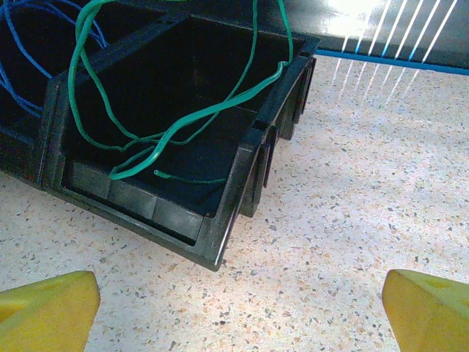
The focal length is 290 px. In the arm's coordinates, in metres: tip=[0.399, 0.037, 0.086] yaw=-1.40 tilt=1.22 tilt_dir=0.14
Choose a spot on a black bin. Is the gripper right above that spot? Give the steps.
Black bin: at (220, 220)
Where the gripper would land: (231, 346)
Error right in the image ≈ -0.008 m
Error up in the image ≈ 0.043 m
Image right, in the arm's axes = (cos(yaw), sin(yaw)) = (cos(-1.40), sin(-1.40)) = (0.170, -0.985)
Image up, in the arm's axes = (-sin(yaw), cos(yaw)) = (0.985, 0.170)
Move = error right * image right + error up * image up = -0.008 * (0.170, -0.985) + 0.043 * (0.985, 0.170) = (0.041, 0.015) m
New position = tip + move = (0.399, 0.037) + (0.041, 0.015) = (0.440, 0.052) m
Length of the move = sqrt(0.041^2 + 0.015^2) = 0.044 m
Lined up (within 0.02 m)? 0.044 >= 0.02, so no
